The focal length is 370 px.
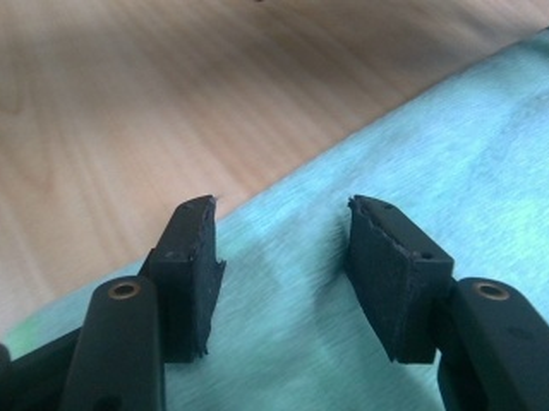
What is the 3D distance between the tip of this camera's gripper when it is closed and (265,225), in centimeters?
1.2

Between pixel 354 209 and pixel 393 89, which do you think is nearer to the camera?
pixel 354 209

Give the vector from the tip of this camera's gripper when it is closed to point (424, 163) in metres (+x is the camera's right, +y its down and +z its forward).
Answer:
(0.044, -0.019, 0.005)

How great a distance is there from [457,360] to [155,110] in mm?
124

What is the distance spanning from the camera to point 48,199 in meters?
0.12

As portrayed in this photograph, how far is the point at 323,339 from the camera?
0.09m

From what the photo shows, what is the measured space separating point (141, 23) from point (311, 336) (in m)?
0.15

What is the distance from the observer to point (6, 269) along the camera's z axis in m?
0.11

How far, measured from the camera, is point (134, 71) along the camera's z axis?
14.9 centimetres

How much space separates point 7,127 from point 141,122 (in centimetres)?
5.0

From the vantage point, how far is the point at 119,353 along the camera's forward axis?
2.05 inches

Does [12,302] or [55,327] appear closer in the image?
[55,327]

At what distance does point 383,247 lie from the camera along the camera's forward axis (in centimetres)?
8.0

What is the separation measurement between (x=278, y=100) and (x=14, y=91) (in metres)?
0.10

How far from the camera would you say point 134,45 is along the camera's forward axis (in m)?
0.16

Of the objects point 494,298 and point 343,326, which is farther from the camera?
point 343,326

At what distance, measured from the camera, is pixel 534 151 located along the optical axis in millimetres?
123

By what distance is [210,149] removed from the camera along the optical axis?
133 millimetres

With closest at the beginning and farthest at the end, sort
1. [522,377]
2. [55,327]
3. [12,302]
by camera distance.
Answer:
[522,377] → [55,327] → [12,302]

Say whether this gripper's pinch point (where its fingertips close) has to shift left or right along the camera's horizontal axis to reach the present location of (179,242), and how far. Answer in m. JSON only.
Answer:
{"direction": "left", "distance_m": 0.021}

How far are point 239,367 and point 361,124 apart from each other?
97 mm

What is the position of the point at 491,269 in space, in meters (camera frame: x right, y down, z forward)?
(0.055, 0.016, 0.098)

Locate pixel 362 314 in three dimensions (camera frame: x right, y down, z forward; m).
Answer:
(0.021, 0.027, 0.093)

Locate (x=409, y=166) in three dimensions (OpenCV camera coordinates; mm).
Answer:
(41, -12, 117)

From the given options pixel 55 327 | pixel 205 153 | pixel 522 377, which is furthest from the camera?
pixel 205 153

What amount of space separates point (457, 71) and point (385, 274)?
0.384 feet

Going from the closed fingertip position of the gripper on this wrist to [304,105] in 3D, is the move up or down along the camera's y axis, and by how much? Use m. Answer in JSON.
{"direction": "up", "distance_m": 0.045}
